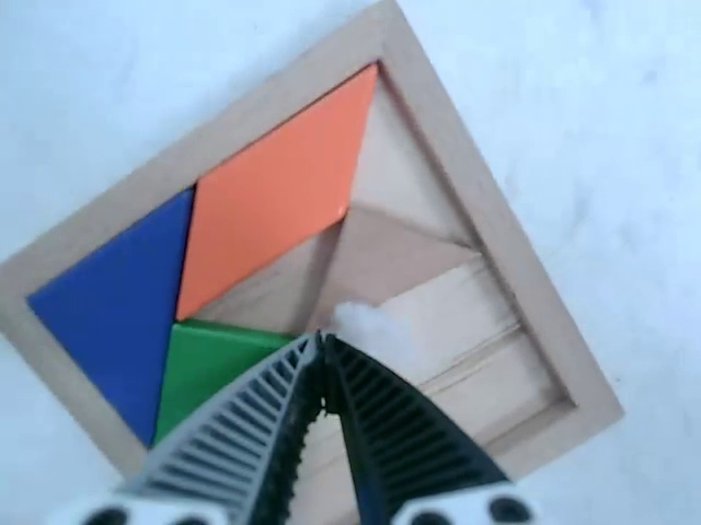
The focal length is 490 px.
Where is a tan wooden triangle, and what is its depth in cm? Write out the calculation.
Location: (386, 257)
Edges: (354, 207), (395, 294)
Size in the image = √((395 − 354)² + (294 − 207)²) = 96 px
Physical size ≈ 2.6 cm
Depth = focal length × physical size ÷ size in the image = 490 × 2.6 ÷ 96 = 13.3 cm
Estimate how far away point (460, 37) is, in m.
0.122
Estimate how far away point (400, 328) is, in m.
0.133
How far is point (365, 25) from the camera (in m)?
0.119
